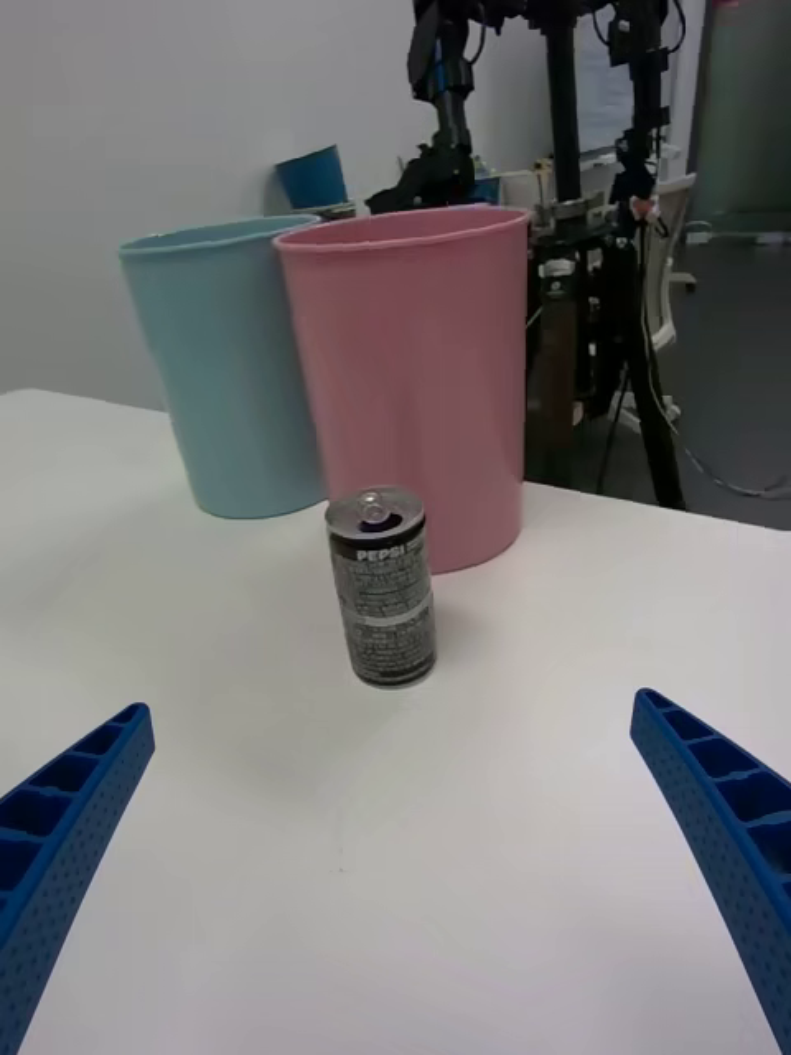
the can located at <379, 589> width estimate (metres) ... 0.050
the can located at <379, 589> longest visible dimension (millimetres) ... 112
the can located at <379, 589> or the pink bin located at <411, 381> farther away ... pink bin
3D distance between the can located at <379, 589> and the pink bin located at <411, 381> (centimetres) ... 13.2
